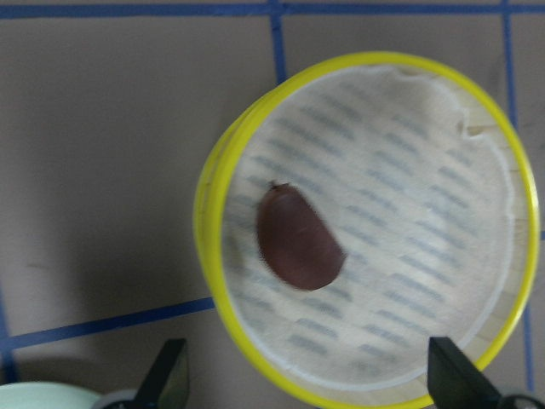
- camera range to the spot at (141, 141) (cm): 30.6
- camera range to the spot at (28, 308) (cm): 29.1
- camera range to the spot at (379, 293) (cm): 27.8
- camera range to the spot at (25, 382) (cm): 29.4
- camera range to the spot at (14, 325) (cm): 28.9
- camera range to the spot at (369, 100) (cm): 25.5
